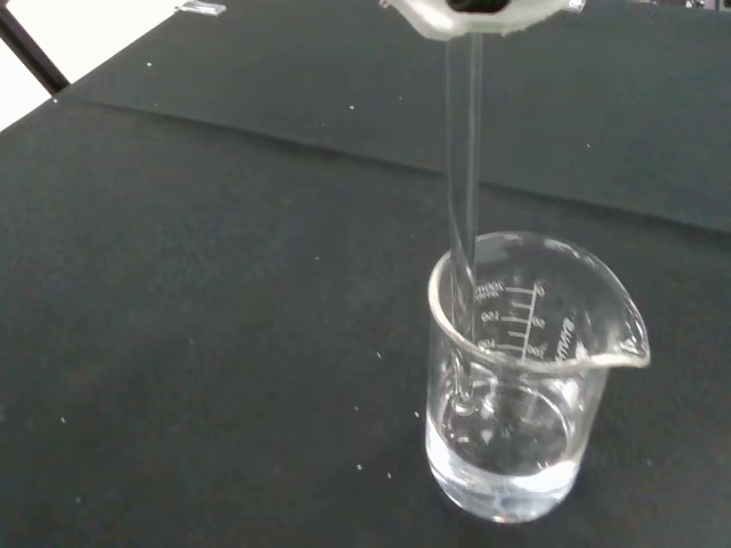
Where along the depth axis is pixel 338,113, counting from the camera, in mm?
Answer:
515 mm
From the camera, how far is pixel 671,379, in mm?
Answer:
331 mm
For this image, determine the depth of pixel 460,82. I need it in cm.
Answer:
53.4 cm
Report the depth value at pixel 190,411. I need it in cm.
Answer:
32.4 cm
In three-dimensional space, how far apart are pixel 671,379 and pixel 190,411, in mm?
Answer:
225 mm
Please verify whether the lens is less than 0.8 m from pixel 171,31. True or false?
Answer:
True
